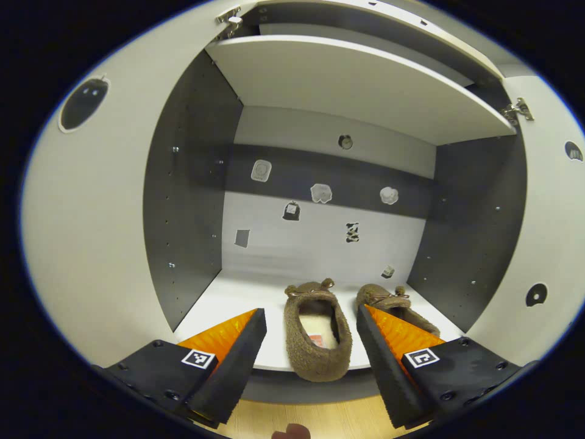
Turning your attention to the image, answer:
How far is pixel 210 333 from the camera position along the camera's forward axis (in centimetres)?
9.6

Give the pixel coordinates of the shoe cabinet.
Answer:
[348,79]

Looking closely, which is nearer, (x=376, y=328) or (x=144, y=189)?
(x=376, y=328)

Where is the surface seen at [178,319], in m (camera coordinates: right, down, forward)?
(-0.180, 0.170, 0.224)

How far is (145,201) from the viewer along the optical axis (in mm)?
155

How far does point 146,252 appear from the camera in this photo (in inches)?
6.38

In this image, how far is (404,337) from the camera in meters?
0.082

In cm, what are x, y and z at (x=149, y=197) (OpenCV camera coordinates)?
(-14.8, -2.5, 16.0)

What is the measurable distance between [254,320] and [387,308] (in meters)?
0.213

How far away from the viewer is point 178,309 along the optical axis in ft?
0.759

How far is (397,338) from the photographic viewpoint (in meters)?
0.084

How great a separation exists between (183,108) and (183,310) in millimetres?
322

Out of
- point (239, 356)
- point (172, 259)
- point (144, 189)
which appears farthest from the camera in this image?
point (172, 259)

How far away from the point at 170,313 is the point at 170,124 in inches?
10.57

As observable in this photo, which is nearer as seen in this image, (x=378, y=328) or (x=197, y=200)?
(x=378, y=328)

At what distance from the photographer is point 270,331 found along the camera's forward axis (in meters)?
0.257

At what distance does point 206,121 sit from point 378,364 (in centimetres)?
35.0

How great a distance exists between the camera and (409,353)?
2.42 inches
